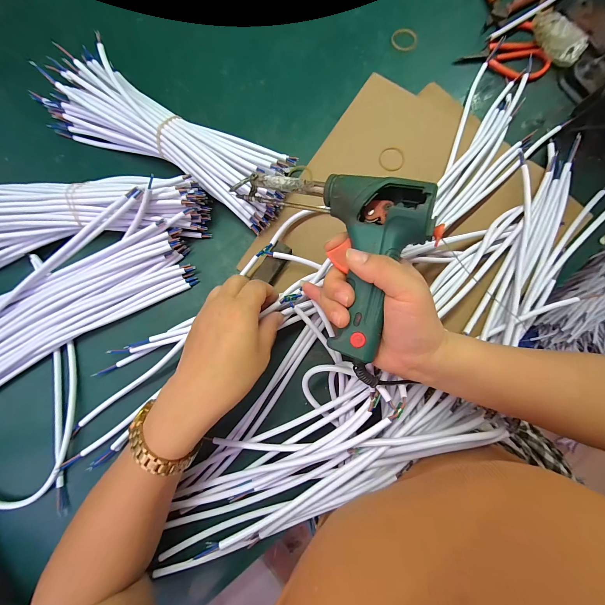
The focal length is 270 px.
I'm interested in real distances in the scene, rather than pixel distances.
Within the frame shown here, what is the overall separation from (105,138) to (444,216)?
16.61 inches

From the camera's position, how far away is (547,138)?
0.332 m

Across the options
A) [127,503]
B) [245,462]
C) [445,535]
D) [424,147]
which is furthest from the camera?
[424,147]

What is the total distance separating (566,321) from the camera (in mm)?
671

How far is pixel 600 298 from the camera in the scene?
630mm

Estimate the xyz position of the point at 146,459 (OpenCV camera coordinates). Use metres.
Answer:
(-0.114, 0.114, 0.196)

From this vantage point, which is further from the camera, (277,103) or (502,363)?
(277,103)

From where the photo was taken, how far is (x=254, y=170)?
0.963 feet

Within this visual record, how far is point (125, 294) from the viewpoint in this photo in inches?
12.58

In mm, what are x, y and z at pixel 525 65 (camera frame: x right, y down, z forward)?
(287, -304, 347)

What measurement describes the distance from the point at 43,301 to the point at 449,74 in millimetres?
577

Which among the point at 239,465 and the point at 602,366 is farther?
the point at 239,465

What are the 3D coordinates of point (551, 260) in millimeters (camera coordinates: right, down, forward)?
(283, -48, 306)

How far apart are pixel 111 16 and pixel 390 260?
531 mm

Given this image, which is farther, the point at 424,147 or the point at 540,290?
the point at 424,147

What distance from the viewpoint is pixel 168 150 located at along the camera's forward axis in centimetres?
30.5

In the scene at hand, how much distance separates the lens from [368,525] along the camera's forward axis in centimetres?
17.2

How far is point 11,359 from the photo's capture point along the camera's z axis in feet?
0.999

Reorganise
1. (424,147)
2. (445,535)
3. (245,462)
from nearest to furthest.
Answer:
1. (445,535)
2. (245,462)
3. (424,147)

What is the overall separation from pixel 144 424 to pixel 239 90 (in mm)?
405

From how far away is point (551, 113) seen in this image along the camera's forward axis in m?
0.350

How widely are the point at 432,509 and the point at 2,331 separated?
45.3 centimetres

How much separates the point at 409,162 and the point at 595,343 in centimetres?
79.0
